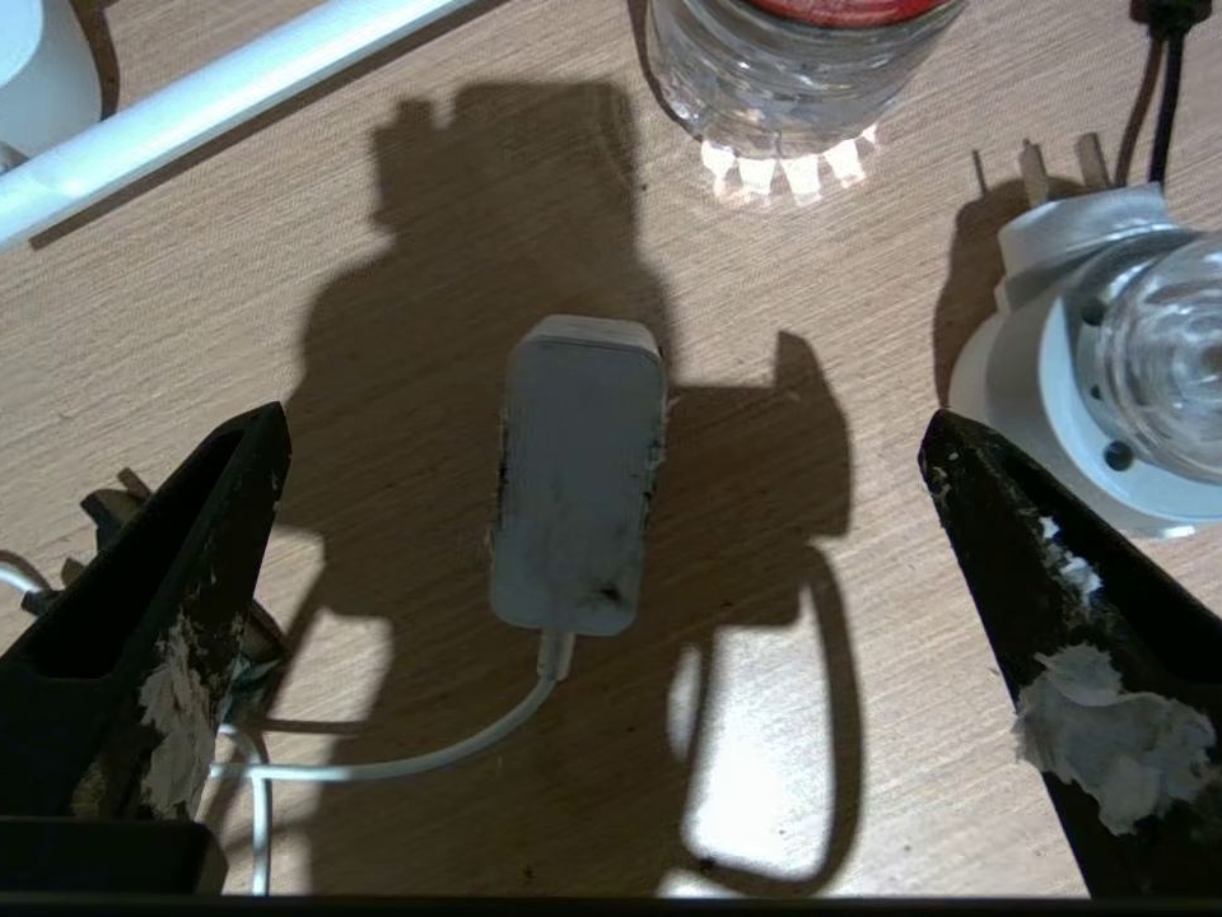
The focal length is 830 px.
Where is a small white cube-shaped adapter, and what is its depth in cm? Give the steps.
Pixel: (584, 409)
Edge pixels: (503, 468), (654, 482)
Size in pixels = √((654 - 503)² + (482 - 468)²) = 152 px
Actual size ≈ 2.7 cm
Distance from the camera = focal length × actual size / size in pixels = 830 × 2.7 / 152 = 14.7 cm
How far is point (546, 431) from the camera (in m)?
0.145
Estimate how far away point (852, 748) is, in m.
0.193
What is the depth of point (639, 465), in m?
0.145
